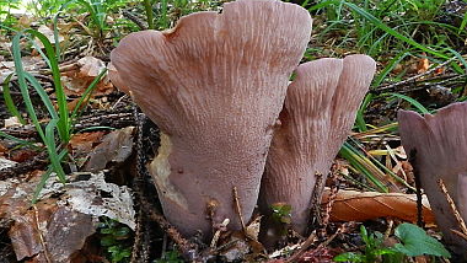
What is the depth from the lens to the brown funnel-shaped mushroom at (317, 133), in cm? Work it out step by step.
Opposite edges: (366, 55), (291, 228)
True size parallel to the image plane ≈ 7.9 cm
Size in the image = √((366 − 291)² + (228 − 55)²) = 189 px
Focal length ≈ 540 px
Depth = focal length × true size ÷ size in the image = 540 × 7.9 ÷ 189 = 22.6 cm
